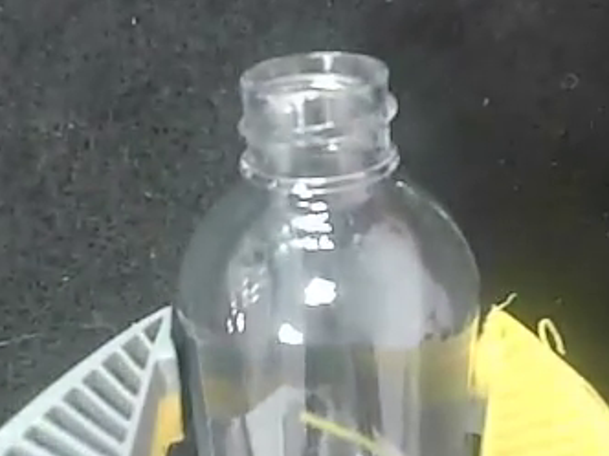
Guess how far the spot at x=153, y=52 is from the lens. Give it in centimeters. Tell me briefly.
Answer: Close to 14 cm.
Which is closer to the camera if you compare the spot at x=450, y=185 and the spot at x=263, y=284? Tell me briefly.
Answer: The spot at x=263, y=284, by the look of it.
How long would a straight line from the spot at x=523, y=118 to the spot at x=543, y=222 be? Give it in centimeters. Tell me briefly.
Answer: About 2 cm, straight-line.
Quick check: how far is the spot at x=450, y=185 from the spot at x=153, y=52? Give it in centimeters. Tell me briefly.
Answer: Best guess: 6 cm.
